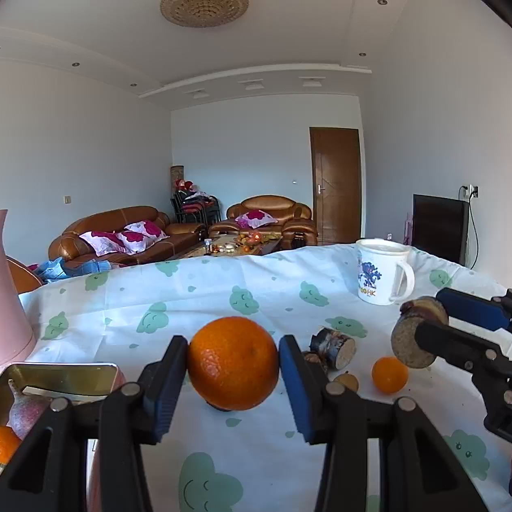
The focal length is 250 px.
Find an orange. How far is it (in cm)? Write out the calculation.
Location: (232, 353)
Edge pixels: (187, 363), (278, 363)
Apparent size = 278 − 187 = 91 px
Actual size ≈ 4.1 cm
Distance from the camera = focal length × actual size ÷ apparent size = 250 × 4.1 ÷ 91 = 11.3 cm
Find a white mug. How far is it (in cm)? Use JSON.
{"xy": [383, 265], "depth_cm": 33.7}
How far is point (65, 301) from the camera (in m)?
0.354
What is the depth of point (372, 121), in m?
2.814
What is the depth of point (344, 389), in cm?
7.4
